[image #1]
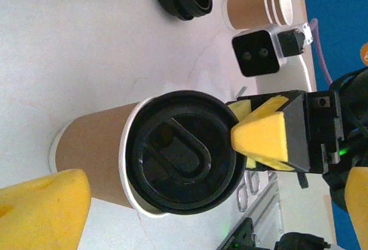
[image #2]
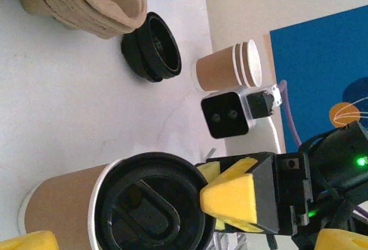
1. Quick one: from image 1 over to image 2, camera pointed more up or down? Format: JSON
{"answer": "up"}
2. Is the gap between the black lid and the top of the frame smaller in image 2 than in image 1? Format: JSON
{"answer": "no"}
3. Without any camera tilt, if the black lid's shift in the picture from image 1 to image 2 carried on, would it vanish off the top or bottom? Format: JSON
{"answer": "bottom"}
